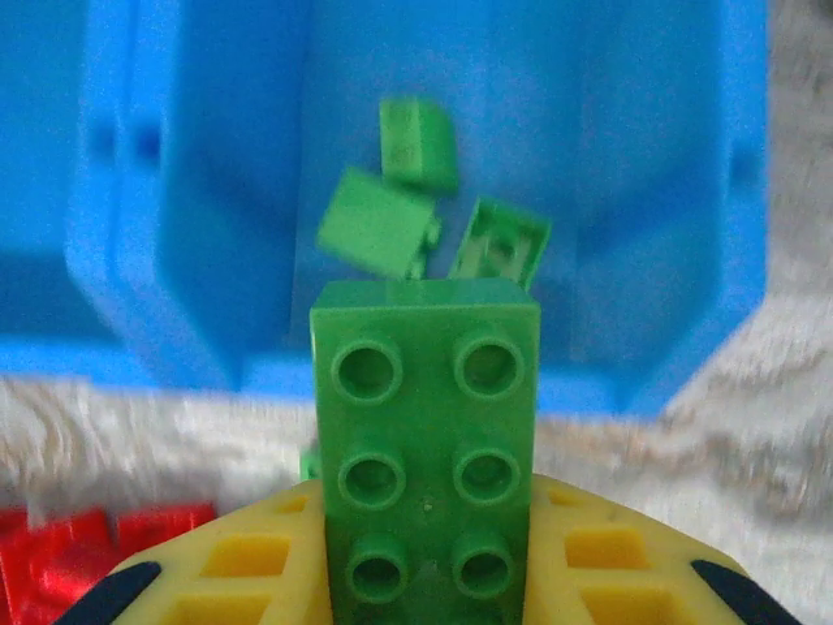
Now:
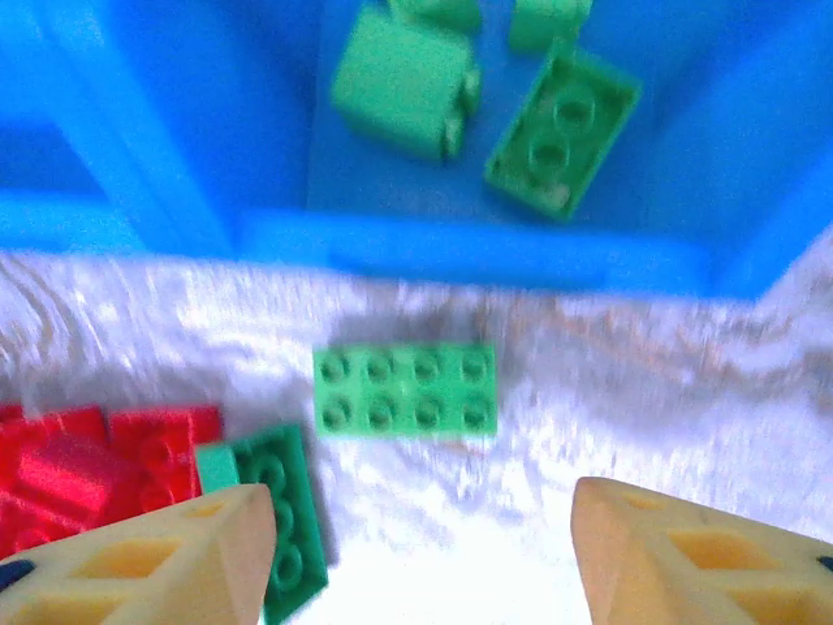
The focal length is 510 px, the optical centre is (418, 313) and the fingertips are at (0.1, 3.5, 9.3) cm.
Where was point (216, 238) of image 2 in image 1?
[219, 374]
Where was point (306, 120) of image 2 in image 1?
[289, 249]
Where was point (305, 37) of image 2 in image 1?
[289, 194]
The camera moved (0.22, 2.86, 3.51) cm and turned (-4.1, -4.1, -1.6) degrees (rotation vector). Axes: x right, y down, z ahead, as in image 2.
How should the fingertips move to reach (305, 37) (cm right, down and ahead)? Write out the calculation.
In image 1: (289, 194)
Lens distortion: small
With the camera's turn undone = (289, 194) rotated by (4.1, 4.1, 1.6) degrees = (329, 154)
Shift in y = 154 - 37 = 117 px
Pixels from centre = 154 - 313 = -159 px
Depth = (focal length * move down - pixels from centre * move ahead) / shift = (510 * 2.86 - (-159) * 3.51) / 117 = (1458.6 - (-558.09)) / 117 = 2016.69 / 117 = 17.2 cm
Right of the camera ~ -3.9 cm
Down from the camera ~ -9.4 cm
Offset = (right, down, depth) - fingertips = (-3.9, -9.4, 17.2) - (0.1, 3.5, 9.3) = (-4.0, -12.9, 7.9) cm
Is that point where the fingertips would close? no
